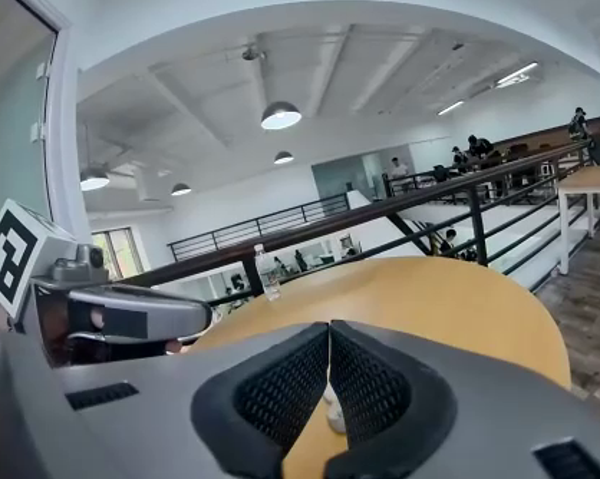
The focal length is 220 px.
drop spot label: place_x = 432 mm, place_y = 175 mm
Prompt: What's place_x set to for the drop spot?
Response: place_x is set to 432 mm.

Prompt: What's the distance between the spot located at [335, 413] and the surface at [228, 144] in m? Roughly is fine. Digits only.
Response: 6.8

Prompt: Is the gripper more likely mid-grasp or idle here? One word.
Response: Idle

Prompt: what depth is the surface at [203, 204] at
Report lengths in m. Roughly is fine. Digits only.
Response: 6.4

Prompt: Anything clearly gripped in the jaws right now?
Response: No, the black fingertips look closed together and nothing is clearly held between them.

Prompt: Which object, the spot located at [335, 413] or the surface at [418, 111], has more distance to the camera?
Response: surface at [418, 111]

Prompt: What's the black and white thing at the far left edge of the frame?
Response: It's a block with a black and white square marker pattern on it, like a fiducial tag.

